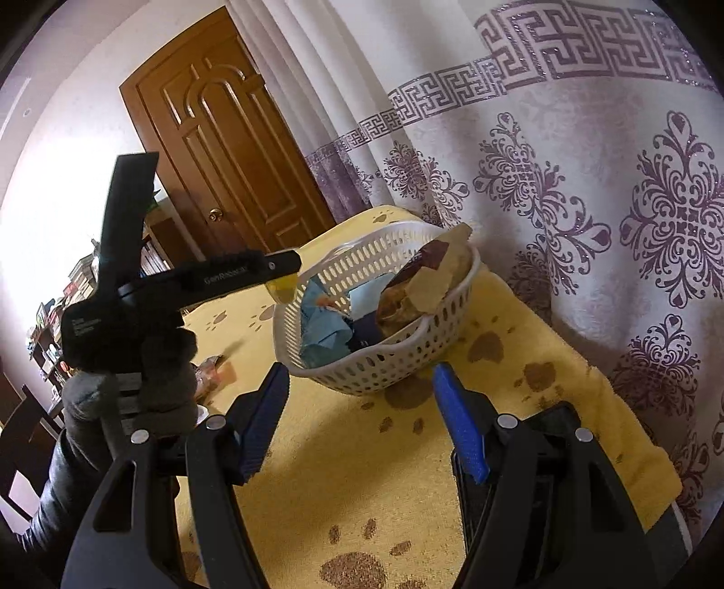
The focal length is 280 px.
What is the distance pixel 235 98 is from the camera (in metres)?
1.059

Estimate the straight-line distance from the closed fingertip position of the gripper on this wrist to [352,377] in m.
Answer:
0.050

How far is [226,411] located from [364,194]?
0.915 m

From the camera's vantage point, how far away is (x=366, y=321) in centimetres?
25.3

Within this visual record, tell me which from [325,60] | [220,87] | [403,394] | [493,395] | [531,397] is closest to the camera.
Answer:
[531,397]

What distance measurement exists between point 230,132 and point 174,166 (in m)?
0.368

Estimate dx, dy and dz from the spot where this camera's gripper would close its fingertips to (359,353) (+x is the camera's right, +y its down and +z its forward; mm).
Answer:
(-1, -4, 29)

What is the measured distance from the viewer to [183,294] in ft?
0.375

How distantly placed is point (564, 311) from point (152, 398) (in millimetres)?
287

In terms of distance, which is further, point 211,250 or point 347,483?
point 211,250

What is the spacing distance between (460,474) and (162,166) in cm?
173.7

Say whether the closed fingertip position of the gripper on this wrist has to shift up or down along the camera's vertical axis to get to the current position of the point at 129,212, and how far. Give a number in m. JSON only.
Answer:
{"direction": "up", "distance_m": 0.081}

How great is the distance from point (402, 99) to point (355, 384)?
12.32 inches

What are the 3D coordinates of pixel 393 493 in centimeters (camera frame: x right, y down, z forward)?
(2.1, 12.4, 14.3)

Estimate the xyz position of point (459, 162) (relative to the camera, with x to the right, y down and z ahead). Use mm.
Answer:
(117, -157, 283)

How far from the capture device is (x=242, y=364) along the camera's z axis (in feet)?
1.131

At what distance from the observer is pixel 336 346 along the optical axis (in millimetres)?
178

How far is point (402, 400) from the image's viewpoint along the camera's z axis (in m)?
0.201

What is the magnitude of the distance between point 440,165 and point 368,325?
8.41 inches

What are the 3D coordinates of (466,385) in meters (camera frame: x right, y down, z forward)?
(0.076, 0.063, 0.181)

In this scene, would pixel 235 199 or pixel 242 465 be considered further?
pixel 235 199

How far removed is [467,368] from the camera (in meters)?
0.191

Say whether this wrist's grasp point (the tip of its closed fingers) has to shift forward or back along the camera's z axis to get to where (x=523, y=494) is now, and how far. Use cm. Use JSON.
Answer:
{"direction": "back", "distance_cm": 8.5}

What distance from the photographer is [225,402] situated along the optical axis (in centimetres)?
29.3

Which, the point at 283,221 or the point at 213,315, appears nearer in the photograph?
the point at 213,315

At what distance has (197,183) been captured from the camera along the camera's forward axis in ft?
4.020

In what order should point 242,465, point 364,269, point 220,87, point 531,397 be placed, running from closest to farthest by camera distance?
point 242,465
point 531,397
point 364,269
point 220,87
